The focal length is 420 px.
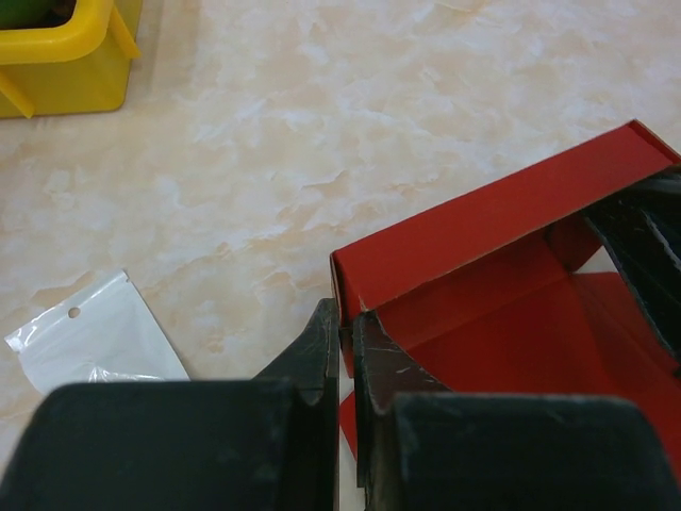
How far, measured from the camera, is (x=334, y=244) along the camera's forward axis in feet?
0.730

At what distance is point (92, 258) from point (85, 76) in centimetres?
10.4

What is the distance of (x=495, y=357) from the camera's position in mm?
188

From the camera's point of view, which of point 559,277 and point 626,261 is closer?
point 626,261

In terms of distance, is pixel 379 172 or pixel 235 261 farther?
pixel 379 172

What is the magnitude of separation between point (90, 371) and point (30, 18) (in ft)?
0.580

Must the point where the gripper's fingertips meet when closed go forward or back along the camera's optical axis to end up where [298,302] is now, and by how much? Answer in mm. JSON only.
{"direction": "forward", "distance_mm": 60}

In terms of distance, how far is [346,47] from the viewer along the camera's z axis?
28.5 centimetres

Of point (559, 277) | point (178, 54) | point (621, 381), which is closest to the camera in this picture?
point (621, 381)

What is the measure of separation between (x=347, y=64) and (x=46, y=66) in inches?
6.83

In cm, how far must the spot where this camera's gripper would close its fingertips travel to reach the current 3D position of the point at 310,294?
6.5

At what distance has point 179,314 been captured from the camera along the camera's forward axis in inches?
8.15

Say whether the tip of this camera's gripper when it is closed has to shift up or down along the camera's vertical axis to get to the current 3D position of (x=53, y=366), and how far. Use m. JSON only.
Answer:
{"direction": "down", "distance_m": 0.033}

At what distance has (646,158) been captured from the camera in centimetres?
14.4

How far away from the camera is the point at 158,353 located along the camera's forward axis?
19.7 cm

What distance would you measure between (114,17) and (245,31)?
8.6cm

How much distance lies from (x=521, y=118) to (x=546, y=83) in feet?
0.121

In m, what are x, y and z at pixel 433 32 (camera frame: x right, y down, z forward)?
(0.062, -0.157, 0.290)

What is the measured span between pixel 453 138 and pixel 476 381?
0.144 meters

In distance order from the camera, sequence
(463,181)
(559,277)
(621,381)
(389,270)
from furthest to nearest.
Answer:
(463,181), (559,277), (621,381), (389,270)

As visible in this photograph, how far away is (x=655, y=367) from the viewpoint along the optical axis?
0.182 metres

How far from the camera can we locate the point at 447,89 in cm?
26.8

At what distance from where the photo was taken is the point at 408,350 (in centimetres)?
19.1

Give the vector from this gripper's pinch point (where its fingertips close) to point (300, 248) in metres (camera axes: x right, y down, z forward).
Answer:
(-0.025, -0.023, 0.073)

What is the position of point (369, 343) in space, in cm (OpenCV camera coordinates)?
(0.6, 2.1, 10.1)

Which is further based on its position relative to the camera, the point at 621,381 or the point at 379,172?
the point at 379,172

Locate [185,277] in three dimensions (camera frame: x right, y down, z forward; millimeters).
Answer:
(-83, 11, 215)
